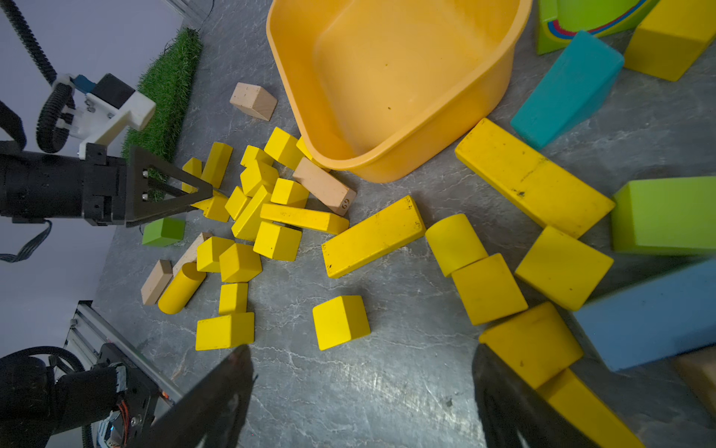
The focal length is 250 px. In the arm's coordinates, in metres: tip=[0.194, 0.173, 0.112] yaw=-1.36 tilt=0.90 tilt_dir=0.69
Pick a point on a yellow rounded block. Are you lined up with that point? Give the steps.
Yellow rounded block: at (451, 235)
Going straight down, the gripper lands at: (432, 334)
Offset right in the image ≈ 0.024 m
Offset up in the image ≈ 0.057 m
Image right, in the arm's axes = (cos(yaw), sin(yaw)) = (cos(-1.36), sin(-1.36)) = (0.209, -0.978)
Image up, in the arm's axes = (-sin(yaw), cos(yaw)) = (0.978, 0.209)
Move = offset right × image right + offset up × image up = 0.024 × (0.209, -0.978) + 0.057 × (0.978, 0.209) = (0.061, -0.012) m
Target = tip + move = (0.194, 0.173) + (0.061, -0.012) = (0.255, 0.161) m
Distance to move = √(0.061² + (-0.012)²) = 0.062 m
Lined up (within 0.02 m)? 0.062 ≥ 0.02, so no
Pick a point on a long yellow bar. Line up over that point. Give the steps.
Long yellow bar: at (393, 227)
Going straight down, the gripper lands at: (432, 334)
Offset right in the image ≈ -0.019 m
Offset up in the image ≈ 0.072 m
Image right, in the arm's axes = (cos(yaw), sin(yaw)) = (cos(-1.36), sin(-1.36)) = (0.209, -0.978)
Image up, in the arm's axes = (-sin(yaw), cos(yaw)) = (0.978, 0.209)
Move = offset right × image right + offset up × image up = -0.019 × (0.209, -0.978) + 0.072 × (0.978, 0.209) = (0.066, 0.034) m
Target = tip + move = (0.194, 0.173) + (0.066, 0.034) = (0.260, 0.207) m
Distance to move = √(0.066² + 0.034²) = 0.074 m
Lined up before moving (within 0.02 m)? 0.074 ≥ 0.02, so no
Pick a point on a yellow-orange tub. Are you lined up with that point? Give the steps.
Yellow-orange tub: at (396, 72)
Going straight down, the gripper lands at: (432, 334)
Offset right in the image ≈ -0.014 m
Offset up in the image ≈ 0.217 m
Image right, in the arm's axes = (cos(yaw), sin(yaw)) = (cos(-1.36), sin(-1.36)) = (0.209, -0.978)
Image up, in the arm's axes = (-sin(yaw), cos(yaw)) = (0.978, 0.209)
Move = offset right × image right + offset up × image up = -0.014 × (0.209, -0.978) + 0.217 × (0.978, 0.209) = (0.209, 0.059) m
Target = tip + move = (0.194, 0.173) + (0.209, 0.059) = (0.403, 0.232) m
Distance to move = √(0.209² + 0.059²) = 0.217 m
Lined up (within 0.02 m)? 0.217 ≥ 0.02, so no
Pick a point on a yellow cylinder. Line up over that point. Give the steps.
Yellow cylinder: at (187, 280)
Going straight down, the gripper lands at: (432, 334)
Offset right in the image ≈ -0.291 m
Offset up in the image ≈ 0.042 m
Image right, in the arm's axes = (cos(yaw), sin(yaw)) = (cos(-1.36), sin(-1.36)) = (0.209, -0.978)
Image up, in the arm's axes = (-sin(yaw), cos(yaw)) = (0.978, 0.209)
Move = offset right × image right + offset up × image up = -0.291 × (0.209, -0.978) + 0.042 × (0.978, 0.209) = (-0.020, 0.293) m
Target = tip + move = (0.194, 0.173) + (-0.020, 0.293) = (0.174, 0.466) m
Distance to move = √((-0.020)² + 0.293²) = 0.294 m
Lined up before moving (within 0.02 m)? 0.294 ≥ 0.02, so no
